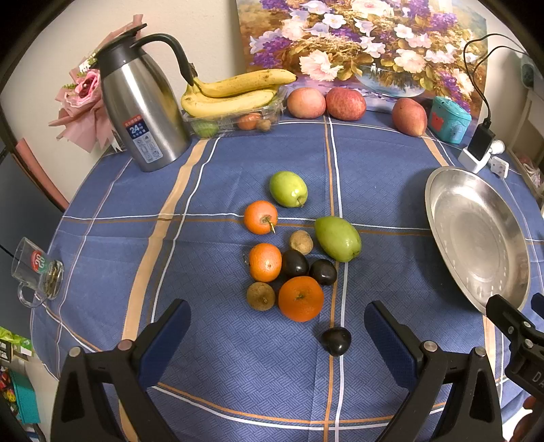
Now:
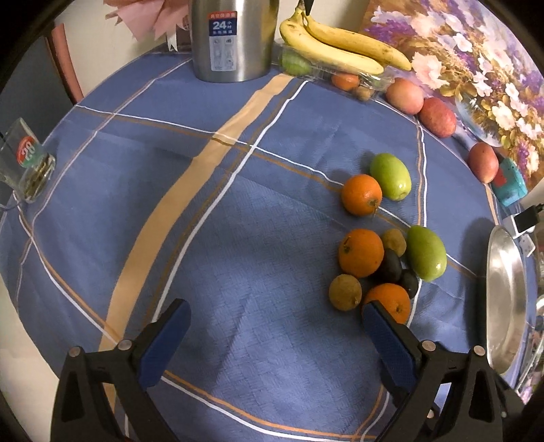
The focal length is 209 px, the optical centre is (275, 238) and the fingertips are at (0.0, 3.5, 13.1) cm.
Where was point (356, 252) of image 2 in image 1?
[254, 263]
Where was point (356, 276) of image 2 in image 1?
[263, 281]
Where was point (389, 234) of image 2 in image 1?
[292, 237]
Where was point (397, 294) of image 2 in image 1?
[296, 284]
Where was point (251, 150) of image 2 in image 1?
[183, 218]
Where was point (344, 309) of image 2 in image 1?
[262, 310]
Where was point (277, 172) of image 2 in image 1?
[202, 227]
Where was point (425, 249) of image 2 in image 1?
[326, 235]
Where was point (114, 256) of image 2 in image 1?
[117, 317]
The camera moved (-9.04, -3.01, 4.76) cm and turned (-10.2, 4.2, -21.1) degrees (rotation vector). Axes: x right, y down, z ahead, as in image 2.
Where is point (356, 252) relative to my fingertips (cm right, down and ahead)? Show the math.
In image 1: (254, 263)
Lens distortion: small
Without the rotation = (254, 263) rotated by (10.2, -4.2, 21.1) degrees = (238, 214)
Parallax in x = 238 - 356 = -118 px
Pixels from centre = 238 - 275 = -37 px
Depth = (focal length × move right - pixels from centre × move ahead) / parallax = (209 × (-9.04) - (-37) × 4.76) / (-118) = (-1889.36 - (-176.12)) / (-118) = -1713.24 / (-118) = 14.5 cm
Right of the camera ≈ 6.0 cm
Down from the camera ≈ 1.0 cm
From the fingertips = (right, down, depth) - fingertips = (6.0, 1.0, 14.5) - (0.0, 3.5, 13.1) = (6.0, -2.5, 1.4) cm
Between the fingers? no
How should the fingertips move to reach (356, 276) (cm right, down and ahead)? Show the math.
In image 1: (263, 281)
Lens distortion: small
Without the rotation = (263, 281) rotated by (10.2, -4.2, 21.1) degrees = (240, 234)
Parallax in x = 240 - 356 = -116 px
Pixels from centre = 240 - 275 = -35 px
Depth = (focal length × move right - pixels from centre × move ahead) / parallax = (209 × (-9.04) - (-35) × 4.76) / (-116) = (-1889.36 - (-166.6)) / (-116) = -1722.76 / (-116) = 14.9 cm
Right of the camera ≈ 6.1 cm
Down from the camera ≈ 2.8 cm
From the fingertips = (right, down, depth) - fingertips = (6.1, 2.8, 14.9) - (0.0, 3.5, 13.1) = (6.1, -0.7, 1.8) cm
Between the fingers? no
